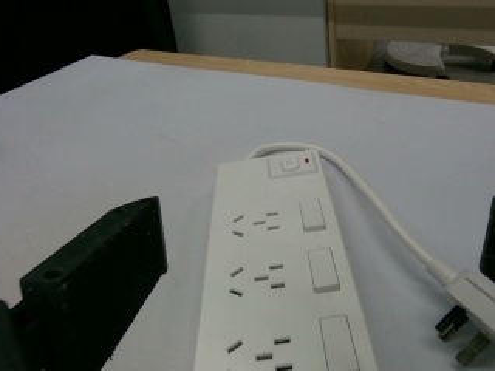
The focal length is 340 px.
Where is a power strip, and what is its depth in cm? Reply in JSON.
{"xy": [282, 323], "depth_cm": 16.8}
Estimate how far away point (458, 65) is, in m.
1.895
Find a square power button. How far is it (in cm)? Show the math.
Location: (291, 164)
Edges: (270, 167), (316, 161)
Apparent size = √((316 - 270)² + (167 - 161)²) = 46 px
Actual size ≈ 3.7 cm
Distance from the camera = focal length · actual size / apparent size = 340 · 3.7 / 46 = 27.3 cm
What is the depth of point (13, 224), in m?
0.288
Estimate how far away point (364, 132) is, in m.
0.343
